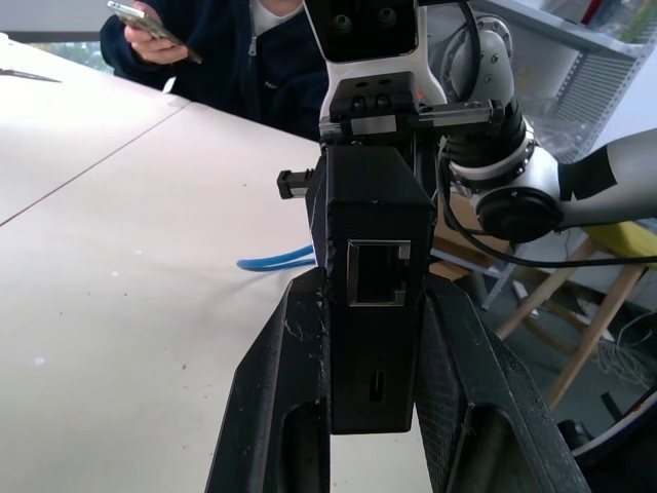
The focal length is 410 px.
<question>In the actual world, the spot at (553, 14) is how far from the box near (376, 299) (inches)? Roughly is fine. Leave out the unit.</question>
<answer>67</answer>
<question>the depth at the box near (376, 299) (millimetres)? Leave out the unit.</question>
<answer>81</answer>
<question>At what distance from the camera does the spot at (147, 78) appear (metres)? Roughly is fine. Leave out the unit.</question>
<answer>0.75</answer>
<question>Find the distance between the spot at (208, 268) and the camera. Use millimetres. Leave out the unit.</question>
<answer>334</answer>
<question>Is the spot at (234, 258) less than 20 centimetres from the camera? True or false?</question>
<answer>false</answer>
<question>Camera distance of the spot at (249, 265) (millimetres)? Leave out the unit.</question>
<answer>347</answer>
